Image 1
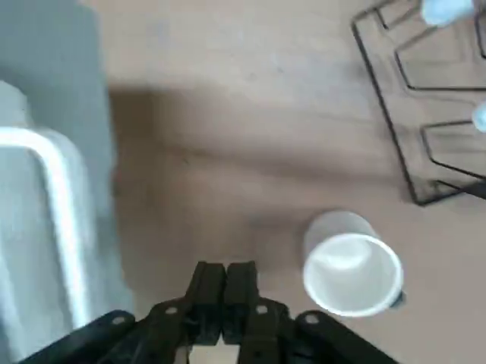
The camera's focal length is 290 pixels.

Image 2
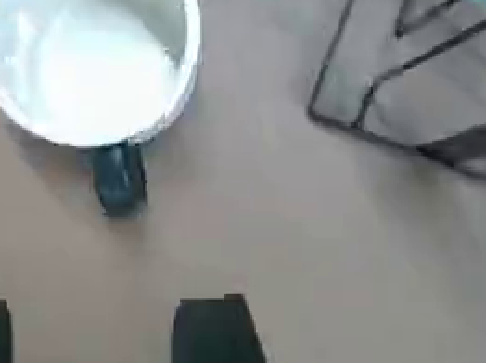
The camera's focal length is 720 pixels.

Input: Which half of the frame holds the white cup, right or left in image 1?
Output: right
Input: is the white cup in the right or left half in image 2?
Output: left
